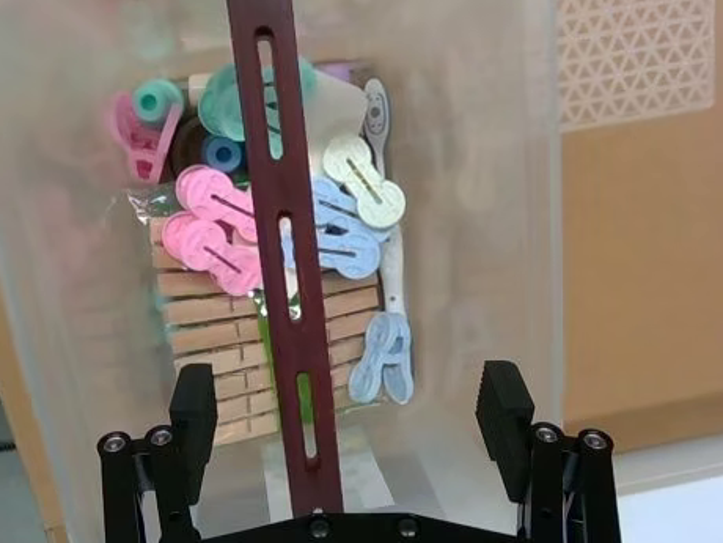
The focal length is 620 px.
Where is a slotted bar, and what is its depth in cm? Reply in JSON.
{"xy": [261, 7], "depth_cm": 17.2}
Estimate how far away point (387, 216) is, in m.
0.32
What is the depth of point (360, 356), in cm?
36.9
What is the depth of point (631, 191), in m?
0.38
